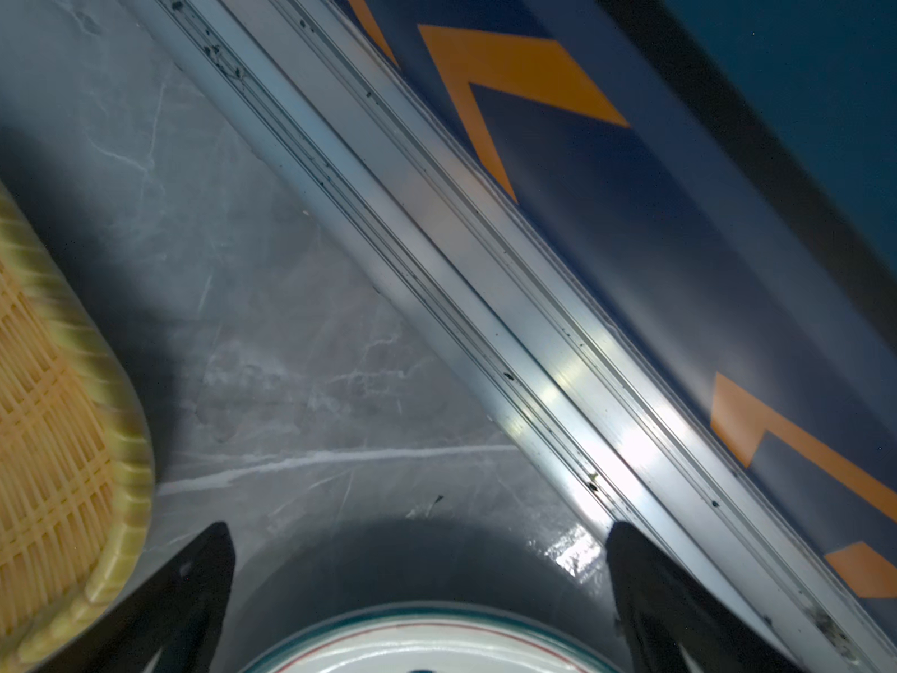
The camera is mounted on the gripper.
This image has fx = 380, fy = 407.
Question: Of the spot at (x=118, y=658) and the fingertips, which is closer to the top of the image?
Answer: the fingertips

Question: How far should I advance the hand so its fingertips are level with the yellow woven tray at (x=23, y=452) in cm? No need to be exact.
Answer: roughly 4 centimetres

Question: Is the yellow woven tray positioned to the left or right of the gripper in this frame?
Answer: left

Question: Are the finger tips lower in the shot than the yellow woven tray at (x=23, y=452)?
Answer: yes

